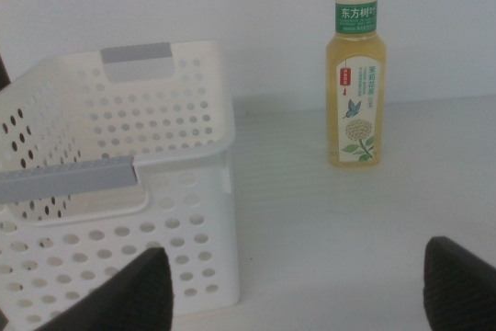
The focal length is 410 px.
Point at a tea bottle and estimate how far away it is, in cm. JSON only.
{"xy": [355, 87], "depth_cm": 42.0}
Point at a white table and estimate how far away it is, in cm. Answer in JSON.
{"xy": [454, 184], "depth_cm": 42.8}
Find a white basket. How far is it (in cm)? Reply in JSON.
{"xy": [115, 184], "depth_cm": 21.5}
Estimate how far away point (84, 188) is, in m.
0.217
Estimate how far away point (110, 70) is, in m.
0.439
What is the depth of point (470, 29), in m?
0.573
